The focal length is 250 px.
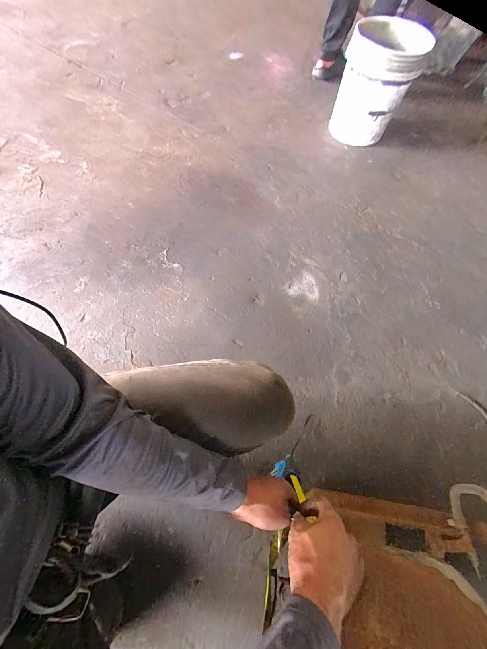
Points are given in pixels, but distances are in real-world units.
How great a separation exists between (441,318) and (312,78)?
147.9cm

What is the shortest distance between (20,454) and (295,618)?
0.296 metres

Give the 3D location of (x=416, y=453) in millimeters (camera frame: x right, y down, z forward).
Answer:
(452, 338, 662)

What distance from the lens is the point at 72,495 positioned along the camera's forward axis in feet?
1.072

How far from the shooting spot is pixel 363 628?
0.295 m

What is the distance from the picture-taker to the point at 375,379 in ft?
2.406

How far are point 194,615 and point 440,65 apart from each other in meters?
2.255

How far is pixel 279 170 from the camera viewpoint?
1070 mm

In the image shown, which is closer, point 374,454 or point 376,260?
point 374,454

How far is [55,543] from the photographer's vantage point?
30.6 centimetres

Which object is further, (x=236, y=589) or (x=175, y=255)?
(x=175, y=255)

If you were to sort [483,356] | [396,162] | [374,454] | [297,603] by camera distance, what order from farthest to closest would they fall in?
[396,162] → [483,356] → [374,454] → [297,603]

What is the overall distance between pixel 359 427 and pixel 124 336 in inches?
27.53

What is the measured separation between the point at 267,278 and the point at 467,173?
112.2cm

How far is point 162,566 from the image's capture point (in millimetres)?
531

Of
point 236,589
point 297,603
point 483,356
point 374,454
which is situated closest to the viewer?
point 297,603

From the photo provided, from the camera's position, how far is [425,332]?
2.636 feet

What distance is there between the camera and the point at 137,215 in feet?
3.063

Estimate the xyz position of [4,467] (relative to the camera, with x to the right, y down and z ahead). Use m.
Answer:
(-0.197, 0.118, 0.210)

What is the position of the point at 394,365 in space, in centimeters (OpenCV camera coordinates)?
(44.8, 12.3, 75.6)

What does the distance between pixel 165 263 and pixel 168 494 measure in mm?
700

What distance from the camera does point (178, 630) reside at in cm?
50.2

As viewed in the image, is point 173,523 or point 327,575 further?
point 173,523
